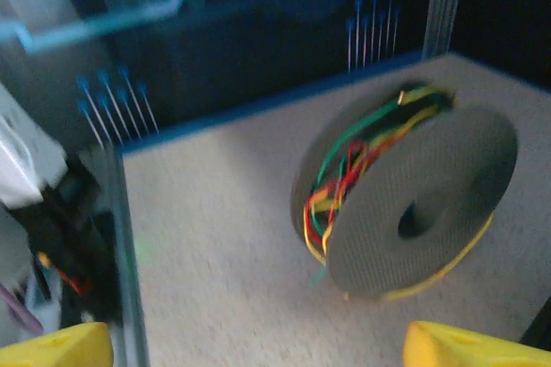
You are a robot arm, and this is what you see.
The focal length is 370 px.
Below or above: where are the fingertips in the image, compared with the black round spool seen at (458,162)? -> below
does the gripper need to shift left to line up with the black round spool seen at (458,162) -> no
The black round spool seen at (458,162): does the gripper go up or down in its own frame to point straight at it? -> down
